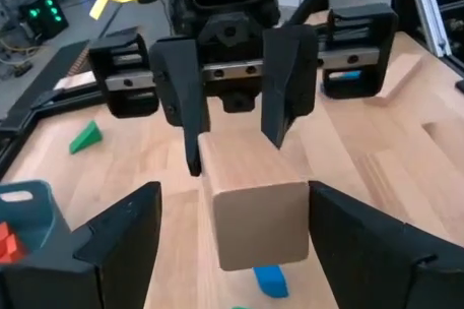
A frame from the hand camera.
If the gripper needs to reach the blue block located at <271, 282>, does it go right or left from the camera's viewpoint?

right

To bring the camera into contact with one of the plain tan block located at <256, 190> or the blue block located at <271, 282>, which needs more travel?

the blue block

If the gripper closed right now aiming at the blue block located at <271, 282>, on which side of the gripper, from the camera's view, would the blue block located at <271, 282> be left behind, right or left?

right

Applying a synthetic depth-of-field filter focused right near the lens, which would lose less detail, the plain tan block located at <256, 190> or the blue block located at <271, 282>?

the plain tan block

